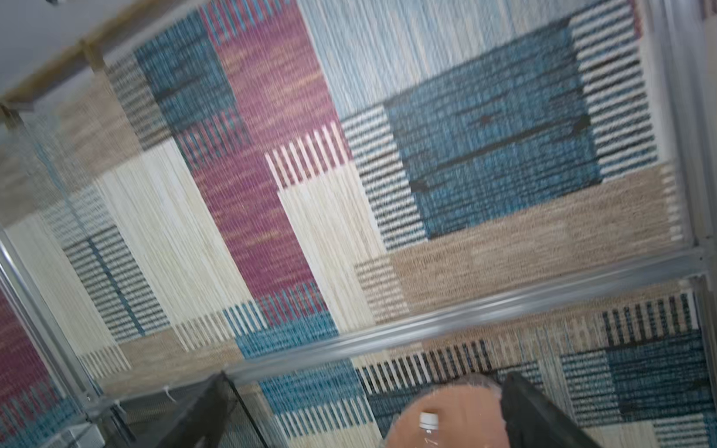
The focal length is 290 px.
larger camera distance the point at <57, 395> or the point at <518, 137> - The point at <57, 395>
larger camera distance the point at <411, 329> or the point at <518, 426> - The point at <411, 329>
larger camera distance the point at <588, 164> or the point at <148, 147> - The point at <148, 147>
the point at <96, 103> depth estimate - 51.2 cm
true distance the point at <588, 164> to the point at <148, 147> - 69.8 cm
